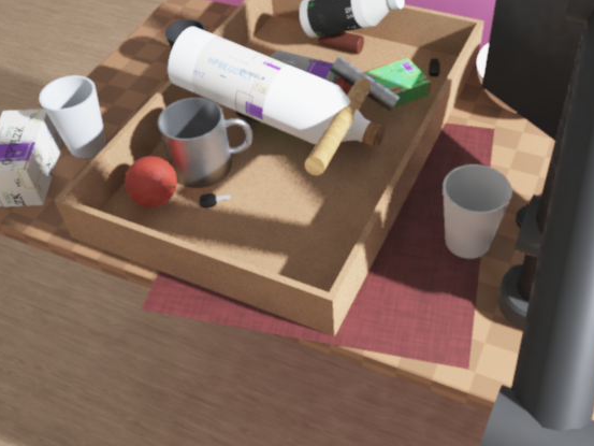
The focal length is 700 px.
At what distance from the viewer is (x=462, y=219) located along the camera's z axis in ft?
2.78

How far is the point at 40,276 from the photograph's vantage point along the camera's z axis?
84.99 inches

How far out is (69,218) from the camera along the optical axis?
0.94 metres

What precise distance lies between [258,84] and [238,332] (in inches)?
44.71

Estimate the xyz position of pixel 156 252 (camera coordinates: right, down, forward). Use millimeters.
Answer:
(-179, 37, 900)

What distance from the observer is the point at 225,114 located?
1131mm

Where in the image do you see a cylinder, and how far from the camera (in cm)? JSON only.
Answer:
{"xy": [344, 42], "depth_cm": 120.1}

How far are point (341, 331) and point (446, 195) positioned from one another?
210 millimetres

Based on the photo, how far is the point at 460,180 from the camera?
35.09 inches

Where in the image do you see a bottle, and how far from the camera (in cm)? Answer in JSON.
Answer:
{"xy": [347, 9], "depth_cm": 111.4}

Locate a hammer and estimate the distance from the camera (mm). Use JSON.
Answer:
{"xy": [347, 112], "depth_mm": 942}

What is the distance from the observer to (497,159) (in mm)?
1029

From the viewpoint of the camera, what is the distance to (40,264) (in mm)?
2190

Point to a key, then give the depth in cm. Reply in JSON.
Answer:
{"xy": [211, 200], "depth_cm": 100.3}

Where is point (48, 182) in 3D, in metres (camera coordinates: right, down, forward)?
(-0.368, -0.061, 1.051)

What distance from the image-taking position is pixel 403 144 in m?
1.06

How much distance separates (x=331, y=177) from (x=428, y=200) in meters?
0.14
